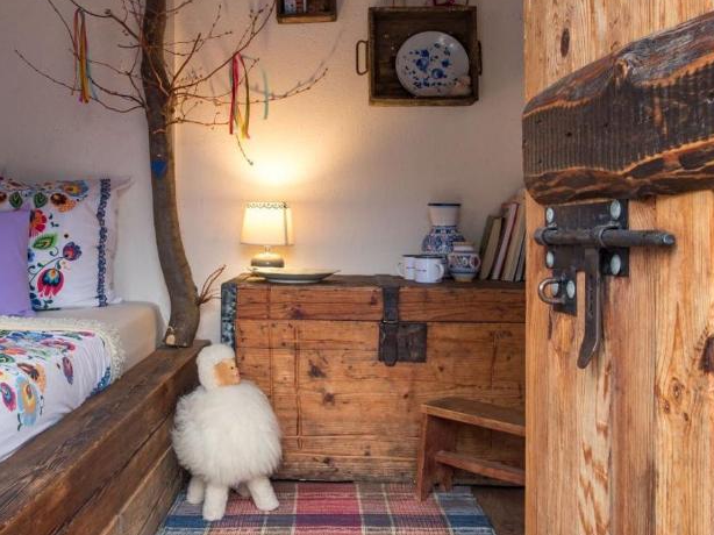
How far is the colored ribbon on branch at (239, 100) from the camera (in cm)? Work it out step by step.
Endpoints: (240, 53), (239, 137)
Physical size ~ 35.4 cm
Size in pixels = sqrt((240 - 239)**2 + (137 - 53)**2) = 84 px
Focal length ~ 740 px
Depth = focal length * physical size / size in pixels = 740 * 35.4 / 84 = 311.9 cm
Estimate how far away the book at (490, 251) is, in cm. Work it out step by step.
Endpoints: (499, 214), (482, 280)
Physical size ~ 26.6 cm
Size in pixels = sqrt((499 - 482)**2 + (280 - 214)**2) = 68 px
Depth = focal length * physical size / size in pixels = 740 * 26.6 / 68 = 289.5 cm
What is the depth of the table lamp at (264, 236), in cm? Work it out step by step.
Endpoints: (265, 201), (265, 268)
Physical size ~ 26.5 cm
Size in pixels = 268 - 201 = 67 px
Depth = focal length * physical size / size in pixels = 740 * 26.5 / 67 = 292.7 cm
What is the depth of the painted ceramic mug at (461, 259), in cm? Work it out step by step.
Endpoints: (463, 242), (463, 281)
Physical size ~ 15.0 cm
Size in pixels = 281 - 242 = 39 px
Depth = focal length * physical size / size in pixels = 740 * 15.0 / 39 = 284.6 cm
